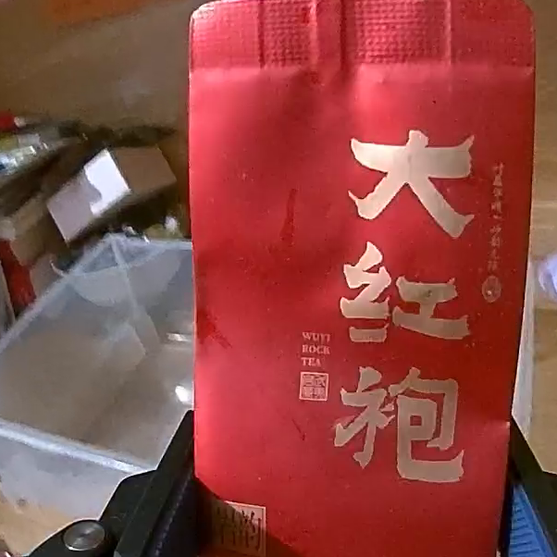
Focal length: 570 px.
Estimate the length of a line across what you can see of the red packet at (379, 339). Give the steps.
True size ≈ 5.0 cm
Opposite edges: (196, 339), (518, 339)
Size in pixels = 518 - 196 = 322 px
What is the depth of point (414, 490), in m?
0.086
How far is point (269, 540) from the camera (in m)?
0.089
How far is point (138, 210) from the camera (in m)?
0.403
